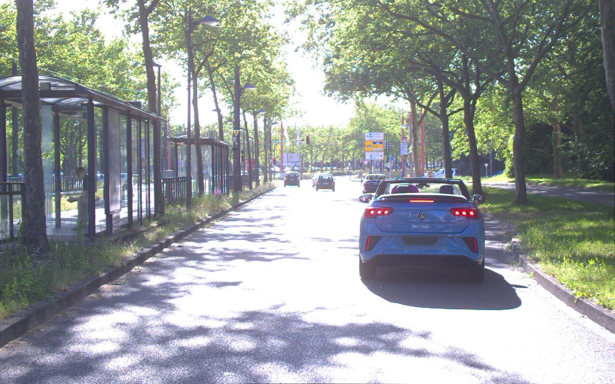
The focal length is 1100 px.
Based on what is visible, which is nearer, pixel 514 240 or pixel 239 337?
pixel 239 337

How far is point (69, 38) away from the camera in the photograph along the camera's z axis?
6283 centimetres

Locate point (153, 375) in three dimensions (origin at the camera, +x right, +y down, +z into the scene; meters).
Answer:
(-1.14, 1.39, 8.22)

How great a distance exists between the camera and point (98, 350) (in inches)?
366

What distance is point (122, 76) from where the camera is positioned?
79.1 meters

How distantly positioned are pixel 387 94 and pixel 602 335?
2749 inches

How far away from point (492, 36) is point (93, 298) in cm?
3306

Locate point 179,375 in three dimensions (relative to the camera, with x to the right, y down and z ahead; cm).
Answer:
(-93, 138, 812)

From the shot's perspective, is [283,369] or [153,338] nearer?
[283,369]

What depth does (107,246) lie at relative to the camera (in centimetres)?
1647

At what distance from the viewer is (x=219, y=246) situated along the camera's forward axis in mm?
21444

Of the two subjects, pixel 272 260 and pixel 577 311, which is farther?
pixel 272 260

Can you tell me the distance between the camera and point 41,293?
11574 millimetres

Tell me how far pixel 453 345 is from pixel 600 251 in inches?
338

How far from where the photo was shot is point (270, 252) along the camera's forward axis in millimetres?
19981

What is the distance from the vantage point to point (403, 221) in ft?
48.0

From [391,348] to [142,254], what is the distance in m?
8.83

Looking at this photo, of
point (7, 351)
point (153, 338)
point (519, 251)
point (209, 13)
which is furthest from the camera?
point (209, 13)

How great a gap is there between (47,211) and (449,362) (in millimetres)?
7680

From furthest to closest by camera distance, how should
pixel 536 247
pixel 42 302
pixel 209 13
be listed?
pixel 209 13
pixel 536 247
pixel 42 302

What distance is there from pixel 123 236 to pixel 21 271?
7.32m

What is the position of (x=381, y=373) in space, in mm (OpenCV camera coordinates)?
(582, 1404, 8375)

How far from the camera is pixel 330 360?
897 centimetres
